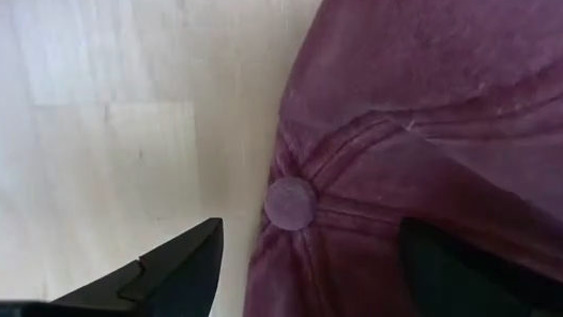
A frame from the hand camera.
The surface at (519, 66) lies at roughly 9.2 centimeters from the camera.
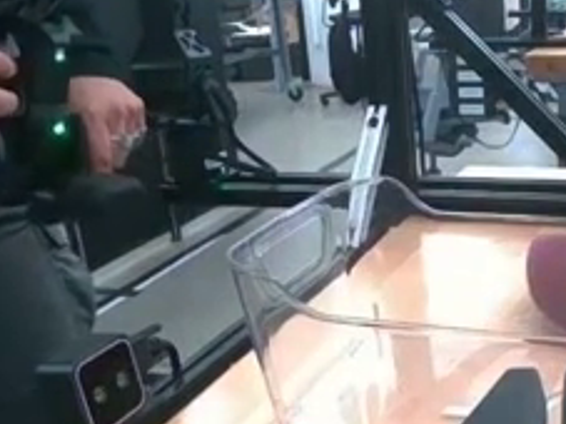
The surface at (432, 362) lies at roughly 40.2 centimeters from the camera.
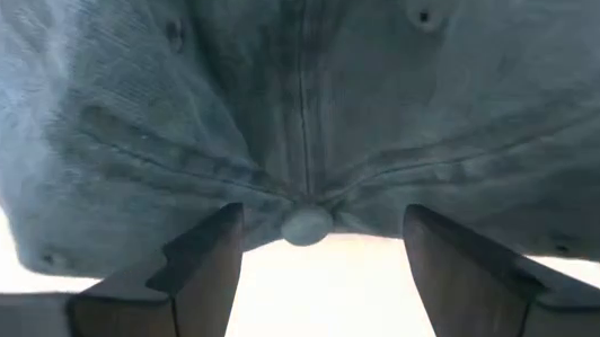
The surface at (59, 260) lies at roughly 10.0 centimeters from the camera.
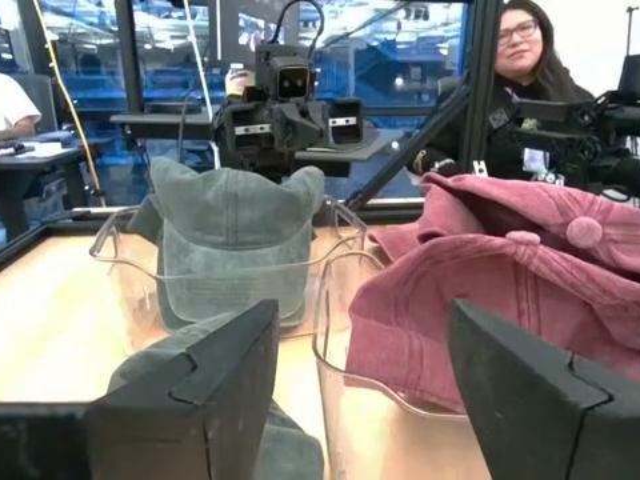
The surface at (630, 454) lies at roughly 5.1 centimeters from the camera.
